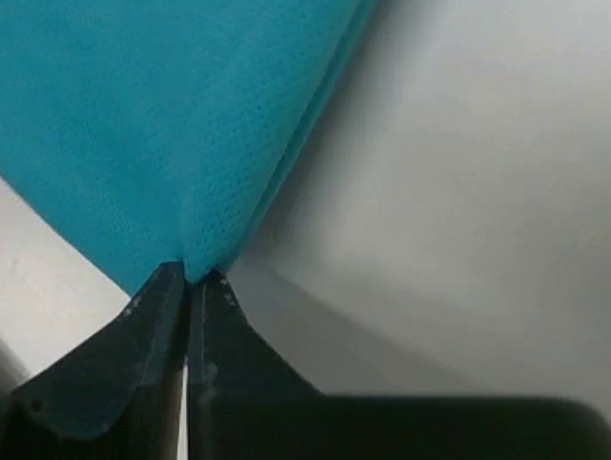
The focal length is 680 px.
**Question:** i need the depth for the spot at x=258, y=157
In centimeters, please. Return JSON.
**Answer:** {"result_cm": 13.8}

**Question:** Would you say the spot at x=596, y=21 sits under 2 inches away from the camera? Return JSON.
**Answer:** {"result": false}

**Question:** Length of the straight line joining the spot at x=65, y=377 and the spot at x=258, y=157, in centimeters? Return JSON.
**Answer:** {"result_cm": 6.7}

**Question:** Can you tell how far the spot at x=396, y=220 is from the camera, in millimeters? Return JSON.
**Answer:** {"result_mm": 139}

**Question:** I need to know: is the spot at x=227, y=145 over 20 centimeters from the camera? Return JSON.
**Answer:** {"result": false}

